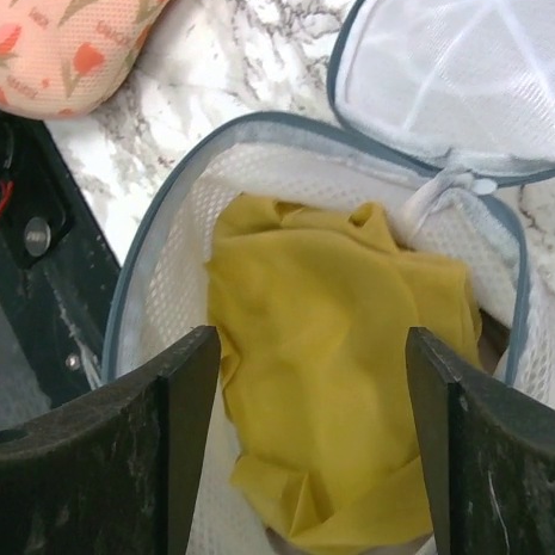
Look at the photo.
1. If you stood where the camera is, facing the same way, which way, left or right, would you turn your head to look straight at the orange-pink patterned pouch located at column 49, row 54?
left
2. In an image editor, if I drag the gripper horizontally until it overlaps the orange-pink patterned pouch located at column 49, row 54, which direction, right or left, do I drag?
left
3. Which direction of camera yaw, right or left, would bring the laundry bag located at column 499, row 78 closer to the middle of the image?
right
